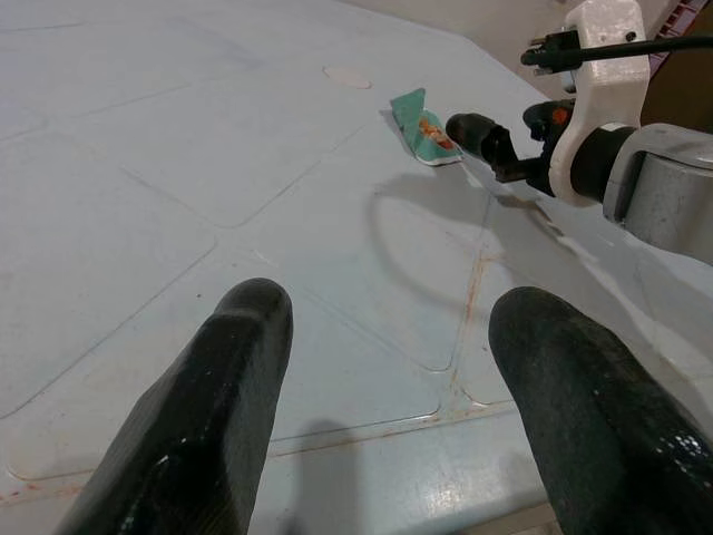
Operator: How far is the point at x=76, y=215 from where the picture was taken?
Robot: about 187 mm
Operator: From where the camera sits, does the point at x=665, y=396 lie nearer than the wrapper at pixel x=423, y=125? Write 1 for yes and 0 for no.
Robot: 1
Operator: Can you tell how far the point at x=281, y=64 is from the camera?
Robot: about 425 mm
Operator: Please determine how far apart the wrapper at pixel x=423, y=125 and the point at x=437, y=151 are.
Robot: about 31 mm
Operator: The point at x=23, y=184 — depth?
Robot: about 191 mm
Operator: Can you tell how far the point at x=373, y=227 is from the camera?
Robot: about 253 mm
